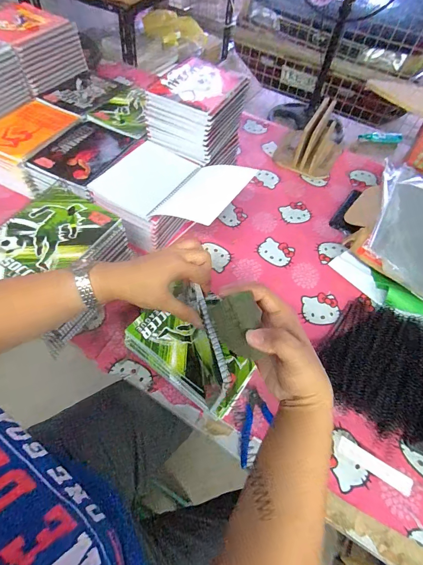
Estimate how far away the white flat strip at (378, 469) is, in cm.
49.0
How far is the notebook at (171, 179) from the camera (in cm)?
62.3
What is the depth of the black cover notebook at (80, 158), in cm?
69.7
